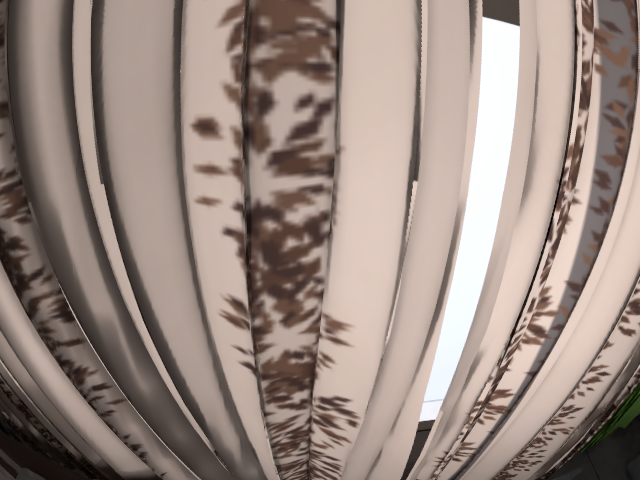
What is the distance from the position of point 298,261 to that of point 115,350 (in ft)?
1.021

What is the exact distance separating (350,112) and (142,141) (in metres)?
0.190

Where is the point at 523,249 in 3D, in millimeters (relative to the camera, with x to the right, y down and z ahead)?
(223, 10, 295)

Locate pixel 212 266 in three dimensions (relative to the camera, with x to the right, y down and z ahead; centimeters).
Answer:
(-11.0, 2.7, 30.9)

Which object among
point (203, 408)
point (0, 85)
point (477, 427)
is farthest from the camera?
point (477, 427)

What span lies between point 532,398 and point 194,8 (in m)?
0.757

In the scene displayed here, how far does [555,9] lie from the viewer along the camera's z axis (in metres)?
0.179

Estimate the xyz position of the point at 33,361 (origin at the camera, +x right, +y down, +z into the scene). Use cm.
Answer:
(-56.9, 24.1, 40.8)

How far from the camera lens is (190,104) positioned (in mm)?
244

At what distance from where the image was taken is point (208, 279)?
32.2 centimetres

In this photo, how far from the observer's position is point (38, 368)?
41.7 centimetres

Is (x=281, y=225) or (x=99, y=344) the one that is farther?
(x=99, y=344)

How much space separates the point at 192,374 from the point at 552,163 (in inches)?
19.75

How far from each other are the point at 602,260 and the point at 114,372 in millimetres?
707

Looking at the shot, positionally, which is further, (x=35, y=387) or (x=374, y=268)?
(x=35, y=387)

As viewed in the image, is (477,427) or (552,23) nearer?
(552,23)

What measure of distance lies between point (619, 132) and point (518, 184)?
0.157m

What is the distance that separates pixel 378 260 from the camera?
0.963ft

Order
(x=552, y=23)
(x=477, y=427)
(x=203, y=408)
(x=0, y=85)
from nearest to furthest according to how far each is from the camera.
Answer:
(x=552, y=23) < (x=0, y=85) < (x=203, y=408) < (x=477, y=427)

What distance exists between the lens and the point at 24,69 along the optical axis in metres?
0.192

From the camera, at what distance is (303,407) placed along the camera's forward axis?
43.0cm

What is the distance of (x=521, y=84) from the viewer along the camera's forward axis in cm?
21.5

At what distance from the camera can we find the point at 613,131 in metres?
0.224
